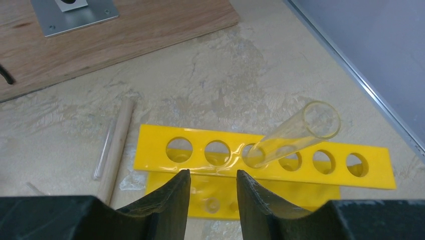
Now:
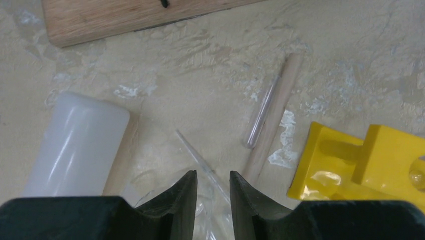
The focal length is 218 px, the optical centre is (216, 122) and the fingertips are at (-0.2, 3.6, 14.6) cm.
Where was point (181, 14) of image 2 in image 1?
[28, 87]
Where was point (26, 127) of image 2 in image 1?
out of view
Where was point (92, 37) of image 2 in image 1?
out of view
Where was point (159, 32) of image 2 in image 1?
[11, 104]
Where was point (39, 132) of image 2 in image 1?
out of view
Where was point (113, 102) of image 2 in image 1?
out of view
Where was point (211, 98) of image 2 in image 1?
[62, 147]
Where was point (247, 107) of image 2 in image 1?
[95, 148]
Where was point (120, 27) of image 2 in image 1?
out of view
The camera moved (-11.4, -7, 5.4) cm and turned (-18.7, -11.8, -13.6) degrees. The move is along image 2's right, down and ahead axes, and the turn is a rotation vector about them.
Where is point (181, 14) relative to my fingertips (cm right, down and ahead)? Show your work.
In image 1: (28, 87)
Lens distortion: small
Without the rotation = (28, 87) rotated by (18.7, 11.8, 13.6) degrees = (97, -21)
Shift in x = 97 − 181 = -84 px
Pixels from centre = 97 − 216 = -119 px
Depth = (focal length × move right − pixels from centre × move ahead) / shift = (218 × (-11.4) − (-119) × 5.4) / (-84) = (-2485.2 − (-642.6)) / (-84) = -1842.6 / (-84) = 21.9 cm
Right of the camera = (x − centre x) × depth / focal length = (181 − 216) × 21.9 / 218 = -3.5 cm
Down from the camera = (y − centre y) × depth / focal length = (14 − 122) × 21.9 / 218 = -10.8 cm
From the fingertips = (right, down, depth) − fingertips = (-3.5, -10.8, 21.9) − (-0.2, 3.6, 14.6) = (-3.3, -14.4, 7.3) cm
Between the fingers? no
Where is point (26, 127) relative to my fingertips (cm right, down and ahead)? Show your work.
In image 1: out of view, so can't triangulate
Estimated depth ≈ 22.5 cm
Right of the camera ≈ -19.9 cm
Down from the camera ≈ 0.5 cm
From the fingertips = (right, down, depth) − fingertips = (-19.9, 0.5, 22.5) − (-0.2, 3.6, 14.6) = (-19.7, -3.1, 7.9) cm
Between the fingers? no
